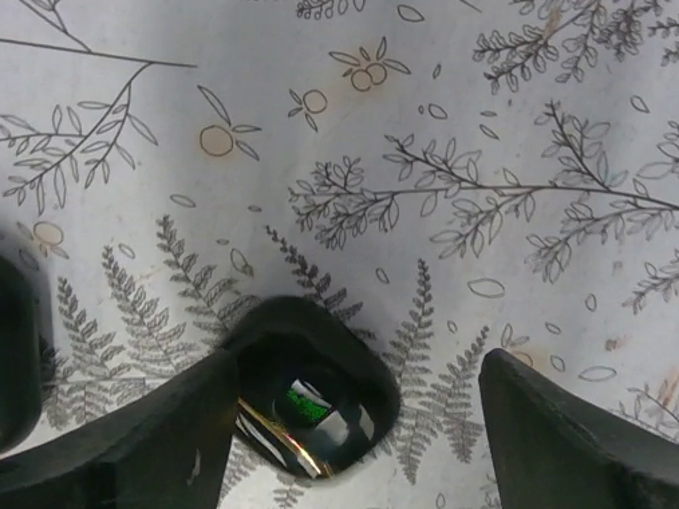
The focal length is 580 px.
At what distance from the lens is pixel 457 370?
172 millimetres

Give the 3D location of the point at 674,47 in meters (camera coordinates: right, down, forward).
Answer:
(0.080, -0.050, 0.138)

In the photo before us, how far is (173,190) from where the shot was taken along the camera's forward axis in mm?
158

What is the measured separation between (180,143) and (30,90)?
3.9cm

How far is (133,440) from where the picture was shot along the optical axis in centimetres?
8.6

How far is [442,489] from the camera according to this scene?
18.8cm

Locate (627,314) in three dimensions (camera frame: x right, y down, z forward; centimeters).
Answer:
(8.3, 1.7, 16.2)

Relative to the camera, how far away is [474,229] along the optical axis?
0.156m

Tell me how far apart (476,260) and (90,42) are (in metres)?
0.113

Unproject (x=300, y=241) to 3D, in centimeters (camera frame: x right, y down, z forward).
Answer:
(-1.0, -0.3, 16.1)

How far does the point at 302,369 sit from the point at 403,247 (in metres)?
0.043

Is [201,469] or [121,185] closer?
[201,469]

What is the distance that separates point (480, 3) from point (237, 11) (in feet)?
0.188

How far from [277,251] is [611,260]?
0.092 metres

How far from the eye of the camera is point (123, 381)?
180 millimetres

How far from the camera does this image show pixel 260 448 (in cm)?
16.2

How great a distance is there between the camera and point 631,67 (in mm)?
140

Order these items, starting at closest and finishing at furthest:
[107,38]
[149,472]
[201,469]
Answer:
[149,472]
[201,469]
[107,38]

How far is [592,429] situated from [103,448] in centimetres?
7.3

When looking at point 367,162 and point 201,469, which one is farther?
point 367,162

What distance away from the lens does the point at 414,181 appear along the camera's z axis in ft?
0.502

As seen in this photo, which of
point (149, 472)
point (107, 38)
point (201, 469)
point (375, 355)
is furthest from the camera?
point (375, 355)

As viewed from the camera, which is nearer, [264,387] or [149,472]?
[149,472]
